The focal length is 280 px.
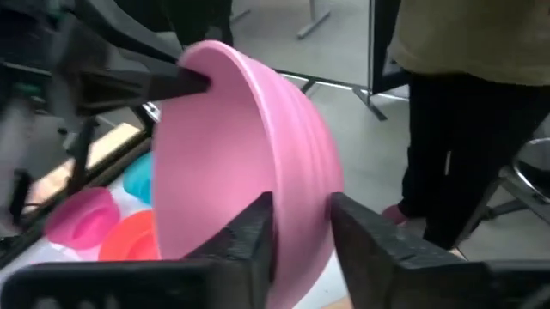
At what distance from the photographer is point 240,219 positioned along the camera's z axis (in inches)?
3.17

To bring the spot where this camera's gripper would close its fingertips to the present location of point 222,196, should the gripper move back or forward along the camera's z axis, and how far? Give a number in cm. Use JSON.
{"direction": "forward", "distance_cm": 8.4}

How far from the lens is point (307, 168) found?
97mm

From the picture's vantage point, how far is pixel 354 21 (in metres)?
3.416

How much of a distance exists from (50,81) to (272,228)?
128mm

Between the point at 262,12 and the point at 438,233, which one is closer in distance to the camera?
the point at 438,233

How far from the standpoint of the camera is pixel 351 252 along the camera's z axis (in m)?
0.082

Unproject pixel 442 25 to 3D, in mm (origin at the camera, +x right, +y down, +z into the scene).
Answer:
(339, -274, 568)

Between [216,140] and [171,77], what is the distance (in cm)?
5.3

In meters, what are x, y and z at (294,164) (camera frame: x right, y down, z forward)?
(0.006, 0.002, 0.092)

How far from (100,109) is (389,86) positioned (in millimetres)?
2143

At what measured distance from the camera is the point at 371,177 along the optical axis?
1.638 m

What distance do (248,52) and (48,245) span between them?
10.277 ft

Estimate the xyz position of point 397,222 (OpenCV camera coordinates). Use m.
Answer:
(0.576, 0.312, 1.332)

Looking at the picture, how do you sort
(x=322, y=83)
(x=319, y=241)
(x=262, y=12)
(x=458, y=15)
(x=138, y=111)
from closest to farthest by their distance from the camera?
1. (x=319, y=241)
2. (x=458, y=15)
3. (x=138, y=111)
4. (x=322, y=83)
5. (x=262, y=12)

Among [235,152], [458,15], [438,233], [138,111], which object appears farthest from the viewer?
[438,233]

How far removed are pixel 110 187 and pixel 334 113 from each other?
1818 millimetres

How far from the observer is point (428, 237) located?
1.189 metres

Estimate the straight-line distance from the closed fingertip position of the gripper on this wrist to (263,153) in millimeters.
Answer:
75

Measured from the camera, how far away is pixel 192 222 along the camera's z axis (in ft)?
0.625

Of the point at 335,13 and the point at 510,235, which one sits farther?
the point at 335,13

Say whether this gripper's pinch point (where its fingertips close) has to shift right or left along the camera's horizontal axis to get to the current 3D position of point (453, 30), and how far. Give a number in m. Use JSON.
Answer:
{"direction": "right", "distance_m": 0.347}

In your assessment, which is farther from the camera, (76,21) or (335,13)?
(335,13)

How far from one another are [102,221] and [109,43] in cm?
48.1

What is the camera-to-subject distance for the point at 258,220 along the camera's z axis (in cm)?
8.0

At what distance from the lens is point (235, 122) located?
0.186m

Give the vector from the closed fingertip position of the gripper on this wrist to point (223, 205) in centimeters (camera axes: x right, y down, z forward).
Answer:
(-4.8, 1.4, 8.3)
